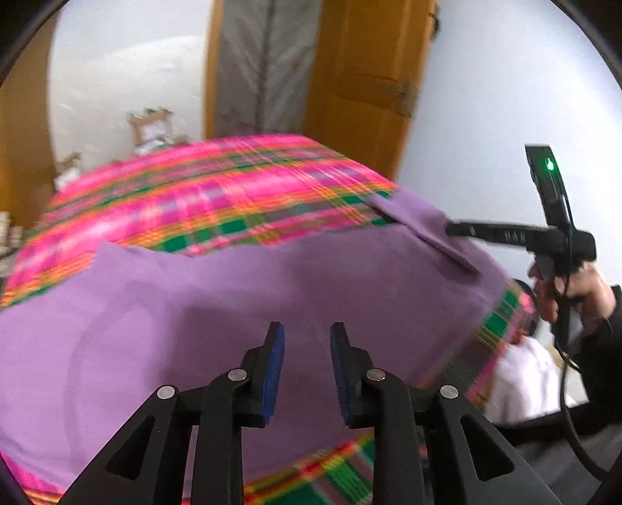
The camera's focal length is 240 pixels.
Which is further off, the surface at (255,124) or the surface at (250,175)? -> the surface at (255,124)
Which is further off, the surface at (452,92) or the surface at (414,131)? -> the surface at (414,131)
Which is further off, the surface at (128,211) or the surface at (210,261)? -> the surface at (128,211)
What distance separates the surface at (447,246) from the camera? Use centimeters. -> around 29.7 centimetres
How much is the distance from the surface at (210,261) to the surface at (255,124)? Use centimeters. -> around 170.4 centimetres
